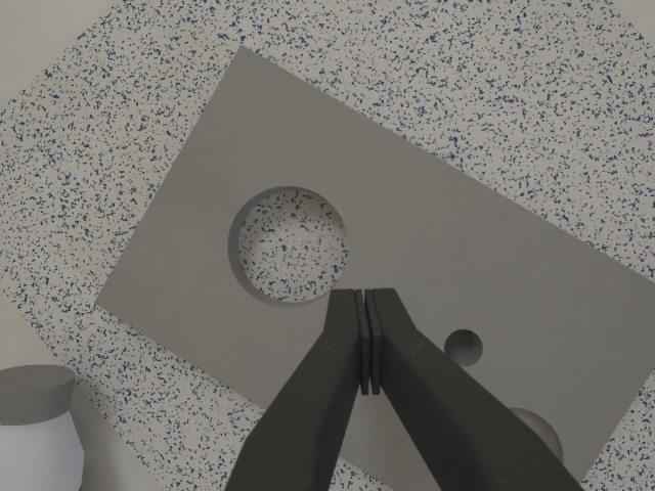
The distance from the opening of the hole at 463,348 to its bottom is 1.3 cm.
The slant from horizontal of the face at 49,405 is 64 degrees.
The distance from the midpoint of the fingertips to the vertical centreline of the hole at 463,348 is 4.4 cm.
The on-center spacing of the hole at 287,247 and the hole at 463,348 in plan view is 8.0 cm.
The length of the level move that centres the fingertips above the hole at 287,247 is 3.6 cm.
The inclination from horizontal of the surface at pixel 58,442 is 80 degrees.
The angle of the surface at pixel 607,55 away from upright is 90 degrees.
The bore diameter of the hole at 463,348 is 1.5 cm.
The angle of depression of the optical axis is 86 degrees.
